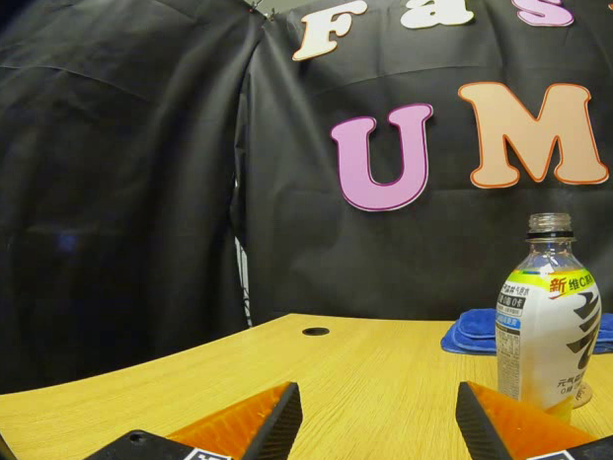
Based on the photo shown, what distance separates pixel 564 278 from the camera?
126 millimetres

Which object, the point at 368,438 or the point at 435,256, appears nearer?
the point at 368,438

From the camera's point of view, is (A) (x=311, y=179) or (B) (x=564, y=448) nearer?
(B) (x=564, y=448)

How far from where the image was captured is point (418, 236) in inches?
31.78

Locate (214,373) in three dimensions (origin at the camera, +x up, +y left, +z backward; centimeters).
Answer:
(-24.0, 15.4, -42.6)

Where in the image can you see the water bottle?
(548, 318)

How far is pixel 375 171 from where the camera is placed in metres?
0.89

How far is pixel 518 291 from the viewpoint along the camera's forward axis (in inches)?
5.67

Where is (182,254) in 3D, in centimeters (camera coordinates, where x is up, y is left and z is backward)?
(-7.1, 35.7, -84.8)

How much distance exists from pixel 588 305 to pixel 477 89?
0.80m

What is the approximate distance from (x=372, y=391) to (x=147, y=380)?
327 millimetres

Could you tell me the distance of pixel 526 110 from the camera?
62.1 cm

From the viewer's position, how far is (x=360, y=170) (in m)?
0.91

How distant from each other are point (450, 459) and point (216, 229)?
0.89m

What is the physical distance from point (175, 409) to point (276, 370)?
0.604 ft

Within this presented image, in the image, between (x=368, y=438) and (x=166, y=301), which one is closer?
(x=368, y=438)

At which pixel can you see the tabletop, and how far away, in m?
(364, 382), 0.377 m

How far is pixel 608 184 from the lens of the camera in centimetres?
51.8

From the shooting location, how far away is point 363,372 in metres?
0.41
